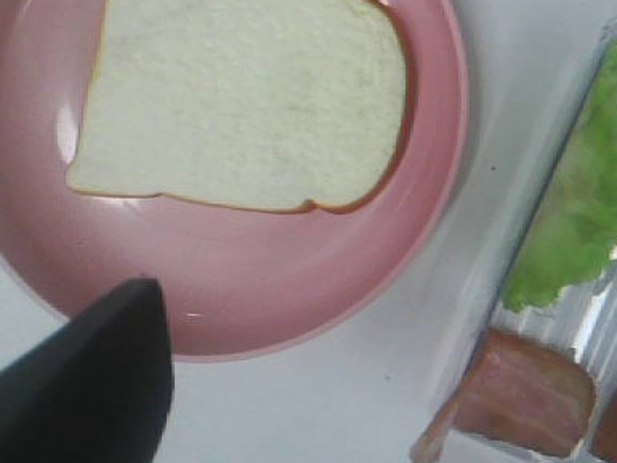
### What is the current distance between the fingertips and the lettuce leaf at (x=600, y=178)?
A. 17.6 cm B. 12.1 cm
A

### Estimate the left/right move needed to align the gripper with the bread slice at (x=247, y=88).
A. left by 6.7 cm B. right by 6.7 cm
A

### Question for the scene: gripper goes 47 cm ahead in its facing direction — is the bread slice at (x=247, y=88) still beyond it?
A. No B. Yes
A

